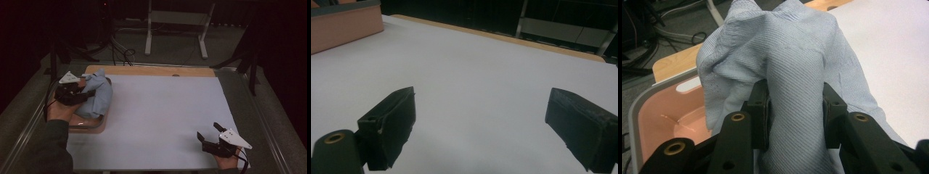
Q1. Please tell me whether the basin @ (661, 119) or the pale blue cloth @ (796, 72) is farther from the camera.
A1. The basin.

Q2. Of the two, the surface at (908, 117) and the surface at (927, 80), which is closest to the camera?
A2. The surface at (908, 117).

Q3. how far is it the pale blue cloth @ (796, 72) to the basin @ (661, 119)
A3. 0.267 metres.

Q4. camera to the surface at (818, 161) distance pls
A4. 0.073 metres.

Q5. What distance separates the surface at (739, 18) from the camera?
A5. 0.098 metres.

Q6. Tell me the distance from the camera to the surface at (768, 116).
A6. 0.085 metres.

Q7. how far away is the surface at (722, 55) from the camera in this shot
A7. 0.108 metres.

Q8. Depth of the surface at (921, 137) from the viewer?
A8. 0.267 metres.

